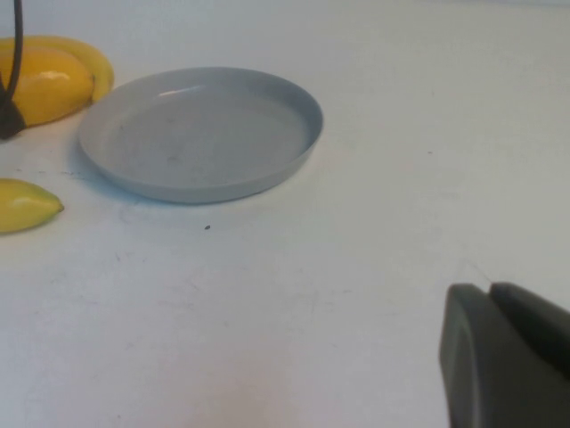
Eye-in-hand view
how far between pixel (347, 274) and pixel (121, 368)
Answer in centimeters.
About 14.3 centimetres.
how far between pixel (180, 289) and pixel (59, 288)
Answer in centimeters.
About 7.2 centimetres.
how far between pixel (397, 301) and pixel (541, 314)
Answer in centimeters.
About 22.6 centimetres.
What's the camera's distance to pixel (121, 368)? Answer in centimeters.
28.5 centimetres, roughly.
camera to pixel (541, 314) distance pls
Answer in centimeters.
Close to 9.9 centimetres.
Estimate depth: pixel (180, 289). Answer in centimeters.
Estimated at 32.8 centimetres.
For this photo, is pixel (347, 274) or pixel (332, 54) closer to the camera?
Pixel (347, 274) sits closer.
